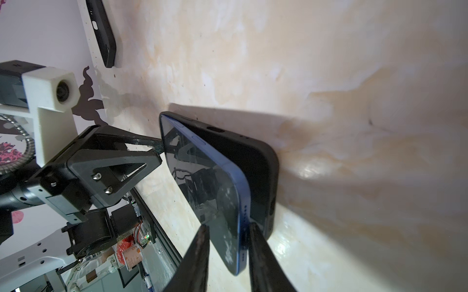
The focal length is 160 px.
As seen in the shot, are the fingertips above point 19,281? yes
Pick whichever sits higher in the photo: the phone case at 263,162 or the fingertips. the phone case at 263,162
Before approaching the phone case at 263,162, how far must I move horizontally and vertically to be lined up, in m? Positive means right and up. 0.022, 0.034
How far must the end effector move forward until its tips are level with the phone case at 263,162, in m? 0.016
